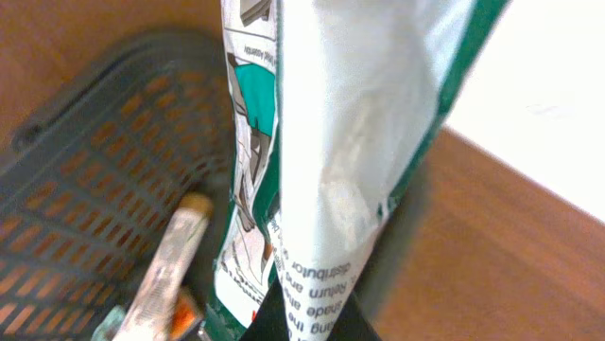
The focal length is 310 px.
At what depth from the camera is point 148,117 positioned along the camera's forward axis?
0.33 m

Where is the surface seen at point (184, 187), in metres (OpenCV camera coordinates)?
(-0.171, 0.023, 0.441)

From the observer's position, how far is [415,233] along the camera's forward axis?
50.3cm

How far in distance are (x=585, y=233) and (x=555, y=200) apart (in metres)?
0.07

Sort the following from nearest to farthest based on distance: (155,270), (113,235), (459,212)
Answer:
(113,235) < (155,270) < (459,212)

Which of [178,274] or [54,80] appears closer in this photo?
[54,80]

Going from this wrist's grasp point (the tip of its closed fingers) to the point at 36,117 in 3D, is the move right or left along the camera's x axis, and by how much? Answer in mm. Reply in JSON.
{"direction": "left", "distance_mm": 212}

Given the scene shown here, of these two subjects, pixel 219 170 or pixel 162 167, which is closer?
pixel 162 167

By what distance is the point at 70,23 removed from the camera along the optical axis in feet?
0.94

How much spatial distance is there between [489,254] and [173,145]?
502 millimetres

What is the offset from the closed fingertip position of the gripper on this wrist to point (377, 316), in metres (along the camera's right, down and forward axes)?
(0.108, 0.178, 0.350)

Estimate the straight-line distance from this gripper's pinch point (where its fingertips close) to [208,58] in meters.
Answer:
0.27

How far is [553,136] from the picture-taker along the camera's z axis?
47.2cm

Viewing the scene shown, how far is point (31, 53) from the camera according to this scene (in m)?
0.28

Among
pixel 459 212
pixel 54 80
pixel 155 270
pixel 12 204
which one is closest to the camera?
pixel 12 204

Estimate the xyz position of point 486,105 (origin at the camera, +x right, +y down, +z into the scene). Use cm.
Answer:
(30.4, -10.9, 50.8)

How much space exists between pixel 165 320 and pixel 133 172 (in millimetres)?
176

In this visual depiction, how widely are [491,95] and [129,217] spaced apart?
1.822 feet

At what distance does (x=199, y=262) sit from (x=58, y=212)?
19.7 centimetres

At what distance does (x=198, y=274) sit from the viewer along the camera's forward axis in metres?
0.43

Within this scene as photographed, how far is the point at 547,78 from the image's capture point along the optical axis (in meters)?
0.42

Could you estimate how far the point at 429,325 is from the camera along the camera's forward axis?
442mm

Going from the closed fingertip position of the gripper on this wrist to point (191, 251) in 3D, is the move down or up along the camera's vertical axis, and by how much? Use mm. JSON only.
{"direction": "down", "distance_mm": 70}

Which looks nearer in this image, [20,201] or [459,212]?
[20,201]

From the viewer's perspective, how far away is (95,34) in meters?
0.31

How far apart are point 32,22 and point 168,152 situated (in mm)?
170

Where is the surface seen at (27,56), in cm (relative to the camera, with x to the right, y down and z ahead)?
(-24.9, -10.3, 27.4)
